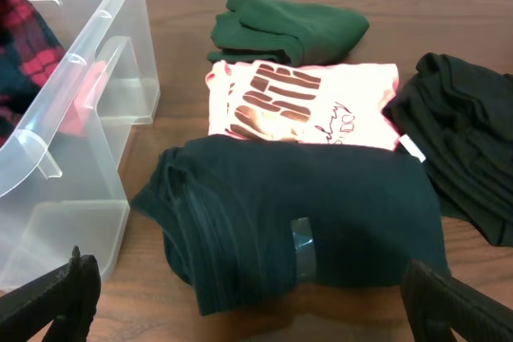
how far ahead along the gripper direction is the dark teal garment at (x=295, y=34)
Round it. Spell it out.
ten inches
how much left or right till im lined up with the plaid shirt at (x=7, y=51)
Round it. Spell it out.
left nine inches
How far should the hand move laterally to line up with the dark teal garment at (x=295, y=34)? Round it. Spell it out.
right two inches
